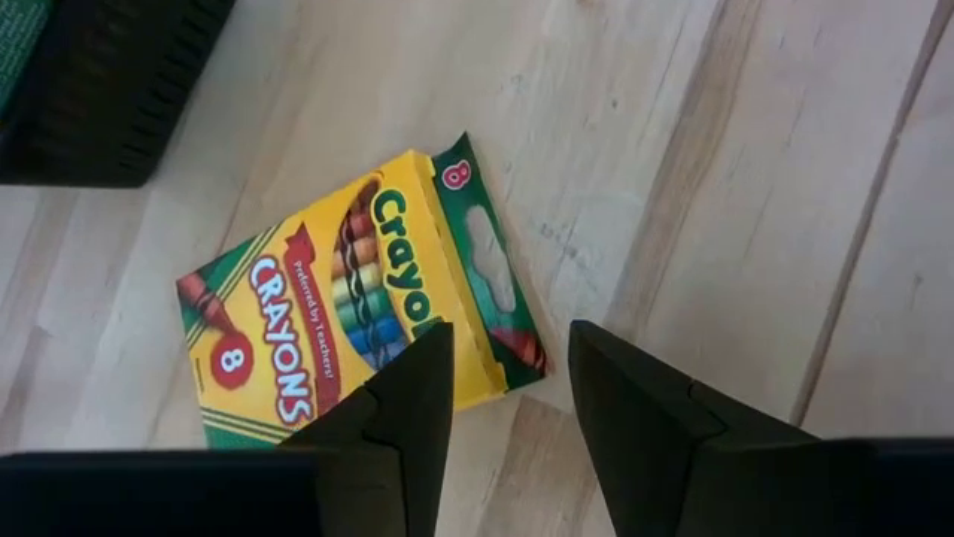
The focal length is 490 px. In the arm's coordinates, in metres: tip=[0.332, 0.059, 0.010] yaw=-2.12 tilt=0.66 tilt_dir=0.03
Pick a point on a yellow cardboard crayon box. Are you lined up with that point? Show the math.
Yellow cardboard crayon box: pixel (309, 306)
Where the gripper would land if it went straight down: (542, 352)
Error right in the image ≈ -0.066 m
Error up in the image ≈ 0.012 m
Image right, in the arm's axes = (cos(yaw), sin(yaw)) = (cos(-2.12), sin(-2.12)) = (-0.522, -0.853)
Image up, in the arm's axes = (-sin(yaw), cos(yaw)) = (0.853, -0.522)
Move = error right · image right + error up · image up = -0.066 · (-0.522, -0.853) + 0.012 · (0.853, -0.522) = (0.045, 0.050) m
Target = tip + move = (0.332, 0.059) + (0.045, 0.050) = (0.377, 0.109) m
Distance to move = √(0.045² + 0.050²) = 0.067 m
Lined up (within 0.02 m)? 0.067 ≥ 0.02, so no
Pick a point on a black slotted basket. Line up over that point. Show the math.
Black slotted basket: pixel (121, 52)
Where the gripper would land if it went straight down: (542, 352)
Error right in the image ≈ -0.125 m
Error up in the image ≈ 0.093 m
Image right, in the arm's axes = (cos(yaw), sin(yaw)) = (cos(-2.12), sin(-2.12)) = (-0.522, -0.853)
Image up, in the arm's axes = (-sin(yaw), cos(yaw)) = (0.853, -0.522)
Move = error right · image right + error up · image up = -0.125 · (-0.522, -0.853) + 0.093 · (0.853, -0.522) = (0.145, 0.058) m
Target = tip + move = (0.332, 0.059) + (0.145, 0.058) = (0.477, 0.117) m
Distance to move = √(0.145² + 0.058²) = 0.156 m
Lined up before the move (within 0.02 m)? 0.156 ≥ 0.02, so no
